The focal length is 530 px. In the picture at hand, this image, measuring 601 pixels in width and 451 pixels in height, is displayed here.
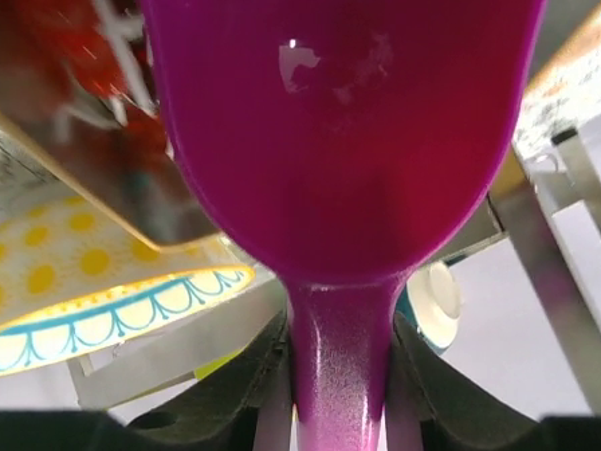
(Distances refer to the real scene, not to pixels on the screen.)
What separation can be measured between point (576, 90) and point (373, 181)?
315 millimetres

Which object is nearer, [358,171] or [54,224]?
[358,171]

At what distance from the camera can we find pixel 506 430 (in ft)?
0.105

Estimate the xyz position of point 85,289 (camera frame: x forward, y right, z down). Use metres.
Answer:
(0.167, -0.066, 0.020)

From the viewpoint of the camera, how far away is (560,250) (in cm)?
22.0

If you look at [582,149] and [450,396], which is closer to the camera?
[450,396]

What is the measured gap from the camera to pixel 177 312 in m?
0.275

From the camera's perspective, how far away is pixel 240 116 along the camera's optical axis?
0.287 ft

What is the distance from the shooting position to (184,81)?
0.081 metres

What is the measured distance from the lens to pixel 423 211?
90 millimetres

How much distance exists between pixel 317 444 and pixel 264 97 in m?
0.077

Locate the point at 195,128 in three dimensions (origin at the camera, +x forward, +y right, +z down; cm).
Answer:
(8.5, -1.6, -1.5)

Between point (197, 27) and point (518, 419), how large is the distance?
69 mm

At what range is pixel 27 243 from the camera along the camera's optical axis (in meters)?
0.178

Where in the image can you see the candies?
(47, 14)

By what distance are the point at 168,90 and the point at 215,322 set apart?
27.4 cm

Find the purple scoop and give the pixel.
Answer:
[344, 81]

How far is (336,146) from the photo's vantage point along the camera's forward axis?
9.2 cm

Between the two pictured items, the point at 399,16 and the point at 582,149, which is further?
the point at 582,149
